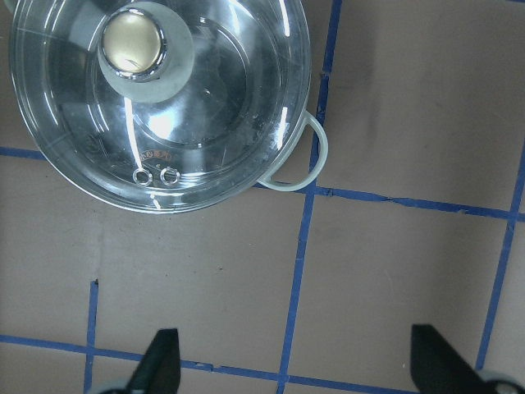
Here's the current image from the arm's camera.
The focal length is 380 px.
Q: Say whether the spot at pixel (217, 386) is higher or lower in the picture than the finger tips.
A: Lower.
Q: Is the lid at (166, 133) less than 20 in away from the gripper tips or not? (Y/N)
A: Y.
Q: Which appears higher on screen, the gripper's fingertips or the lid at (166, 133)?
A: The lid at (166, 133).
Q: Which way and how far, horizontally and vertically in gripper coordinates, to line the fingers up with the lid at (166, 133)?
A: Left 4.3 in, up 3.8 in.
